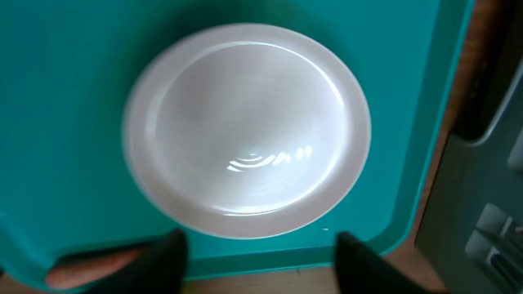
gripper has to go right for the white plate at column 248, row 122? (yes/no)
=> No.
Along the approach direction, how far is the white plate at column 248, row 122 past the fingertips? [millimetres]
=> 128 millimetres.
